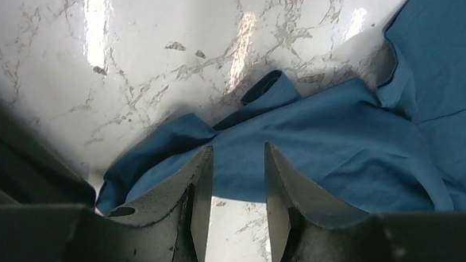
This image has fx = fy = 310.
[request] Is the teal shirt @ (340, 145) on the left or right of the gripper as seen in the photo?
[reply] right
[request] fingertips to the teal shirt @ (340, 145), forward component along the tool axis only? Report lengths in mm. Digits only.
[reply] 85
